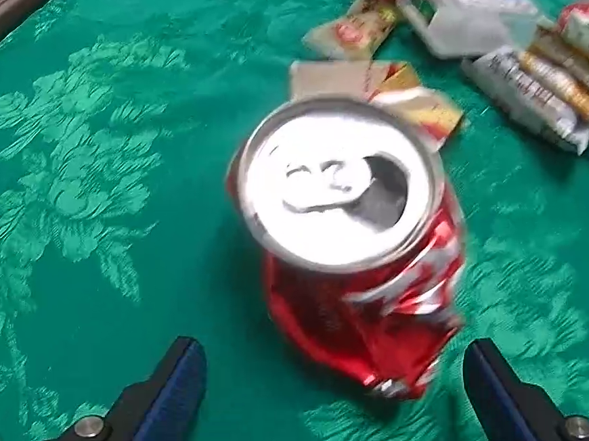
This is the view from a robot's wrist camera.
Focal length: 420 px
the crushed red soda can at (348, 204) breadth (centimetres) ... 6.3
